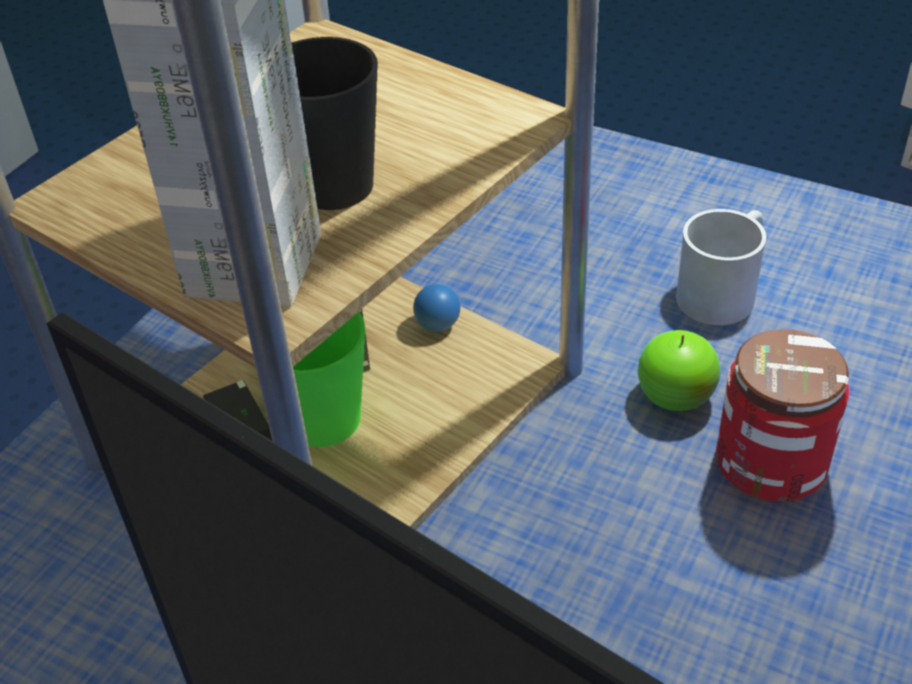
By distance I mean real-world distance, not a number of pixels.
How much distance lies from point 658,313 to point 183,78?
23.06 inches

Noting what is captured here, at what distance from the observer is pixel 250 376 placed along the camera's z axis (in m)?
1.031

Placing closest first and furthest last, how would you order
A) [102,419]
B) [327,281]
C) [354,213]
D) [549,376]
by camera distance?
[102,419] → [327,281] → [354,213] → [549,376]

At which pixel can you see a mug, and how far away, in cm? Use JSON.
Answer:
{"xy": [717, 278], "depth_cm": 103.2}

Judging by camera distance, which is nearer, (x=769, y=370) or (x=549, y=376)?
(x=769, y=370)

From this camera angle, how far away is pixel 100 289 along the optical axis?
2.444 meters

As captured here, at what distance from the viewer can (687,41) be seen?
3.062 meters

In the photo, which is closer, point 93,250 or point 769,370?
point 93,250

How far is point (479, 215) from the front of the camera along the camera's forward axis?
120.2 centimetres

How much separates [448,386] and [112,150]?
1.119 ft

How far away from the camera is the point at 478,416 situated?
0.985 m

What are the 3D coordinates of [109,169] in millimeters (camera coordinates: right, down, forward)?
(-244, -121, 828)

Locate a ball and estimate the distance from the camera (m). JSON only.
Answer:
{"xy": [436, 307], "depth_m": 1.032}

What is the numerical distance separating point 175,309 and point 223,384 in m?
0.315

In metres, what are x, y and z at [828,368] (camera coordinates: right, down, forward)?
(0.276, 0.019, 0.870)

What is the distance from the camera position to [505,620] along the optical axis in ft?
1.156

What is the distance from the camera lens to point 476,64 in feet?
9.923

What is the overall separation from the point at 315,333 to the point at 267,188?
0.095 m

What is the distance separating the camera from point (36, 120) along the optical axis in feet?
9.591
